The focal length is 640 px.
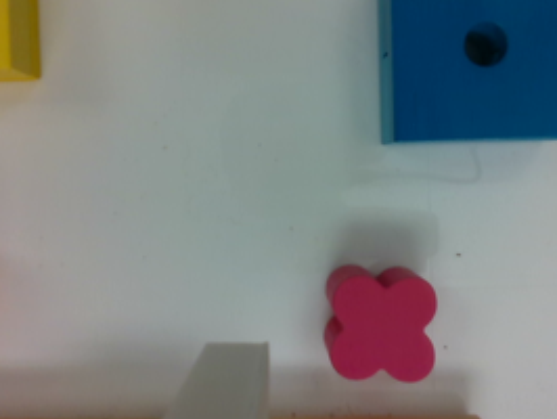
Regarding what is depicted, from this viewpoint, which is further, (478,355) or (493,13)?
(478,355)

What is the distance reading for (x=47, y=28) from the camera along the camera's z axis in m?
0.259

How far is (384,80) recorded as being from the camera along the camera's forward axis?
0.819ft

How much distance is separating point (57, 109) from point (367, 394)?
17.1cm

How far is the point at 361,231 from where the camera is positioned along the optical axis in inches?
10.40

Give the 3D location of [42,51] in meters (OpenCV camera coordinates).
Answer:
(-0.093, -0.063, 0.259)

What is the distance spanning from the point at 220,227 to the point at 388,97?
0.085 metres

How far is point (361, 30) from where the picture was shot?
0.261 meters

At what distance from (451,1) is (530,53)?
3.5 cm

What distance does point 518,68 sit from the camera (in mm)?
233

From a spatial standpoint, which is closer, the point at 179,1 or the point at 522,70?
the point at 522,70

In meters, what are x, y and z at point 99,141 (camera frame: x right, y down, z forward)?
(-0.072, -0.027, 0.261)

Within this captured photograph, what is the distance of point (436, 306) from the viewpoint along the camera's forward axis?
24.1 centimetres

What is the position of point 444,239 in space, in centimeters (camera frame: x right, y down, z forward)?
(6.9, 1.3, 26.5)

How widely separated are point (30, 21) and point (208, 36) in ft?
0.222

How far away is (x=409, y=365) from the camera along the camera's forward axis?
0.242 metres

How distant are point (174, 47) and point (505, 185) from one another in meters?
0.147

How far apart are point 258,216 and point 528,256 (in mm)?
114

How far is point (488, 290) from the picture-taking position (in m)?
0.266

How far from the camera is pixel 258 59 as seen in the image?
0.856 feet
